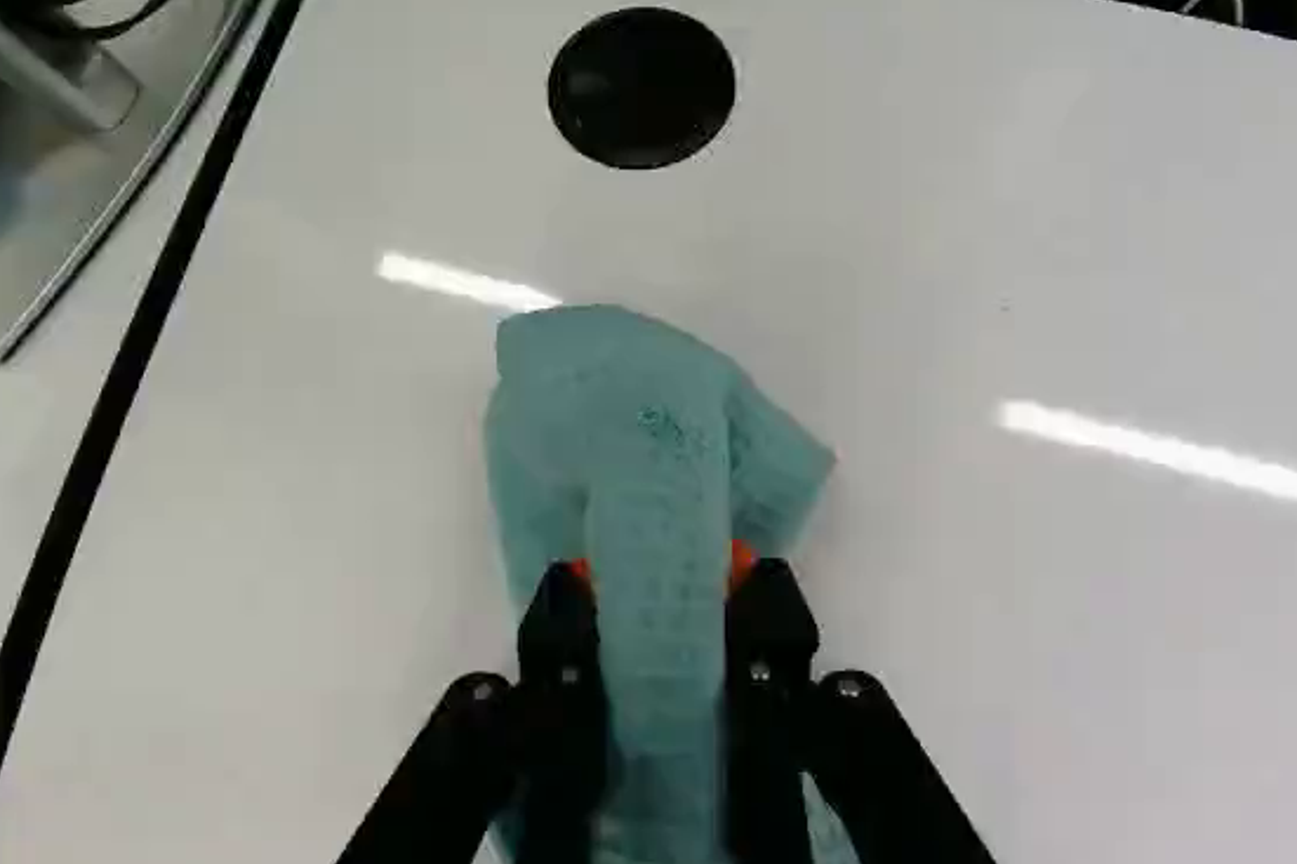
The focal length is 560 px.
[request] Would a 200mm slot accommodate the round black grommet widthwise? Return a boolean.
[reply] true
